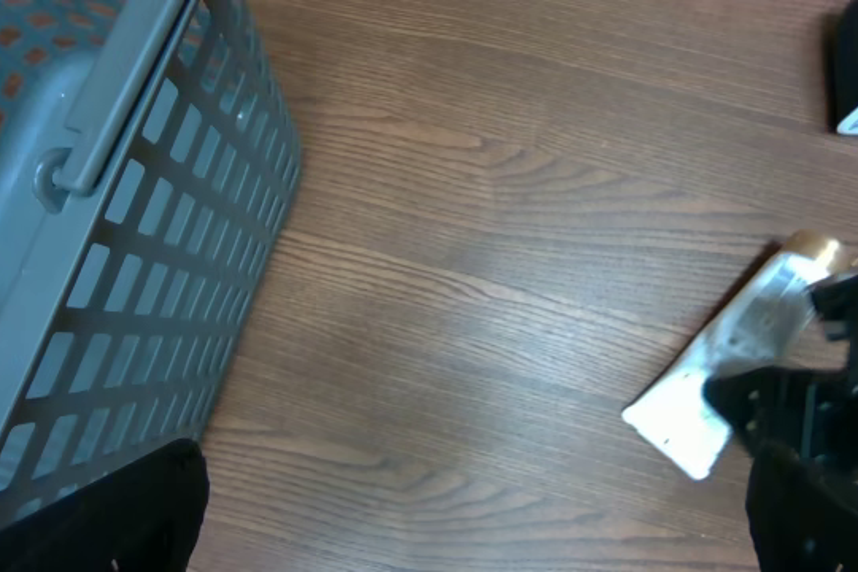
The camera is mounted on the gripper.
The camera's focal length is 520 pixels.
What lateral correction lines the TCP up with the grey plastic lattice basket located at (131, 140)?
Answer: Left: 0.13 metres
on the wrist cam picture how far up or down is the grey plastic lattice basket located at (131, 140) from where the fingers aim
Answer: Up: 0.04 metres
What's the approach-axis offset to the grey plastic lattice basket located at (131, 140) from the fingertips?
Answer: 0.12 metres
